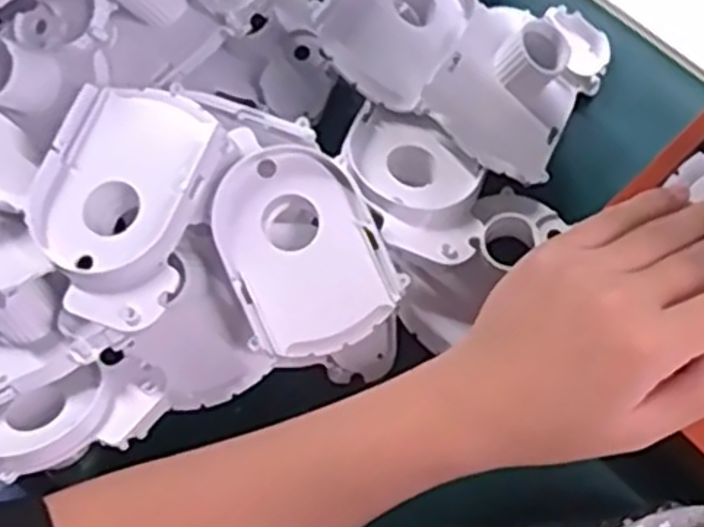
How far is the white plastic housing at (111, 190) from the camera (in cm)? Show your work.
Edge pixels: (167, 92), (73, 279)
Actual size ≈ 8.7 cm
Size in the image = √((167 − 73)² + (279 − 92)²) = 209 px
Focal length ≈ 870 px
Depth = focal length × actual size / size in the image = 870 × 8.7 / 209 = 36.2 cm
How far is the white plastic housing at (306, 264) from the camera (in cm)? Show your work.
Edge pixels: (255, 152), (342, 350)
Actual size ≈ 9.2 cm
Size in the image = √((342 − 255)² + (350 − 152)²) = 216 px
Depth = focal length × actual size / size in the image = 870 × 9.2 / 216 = 37.1 cm
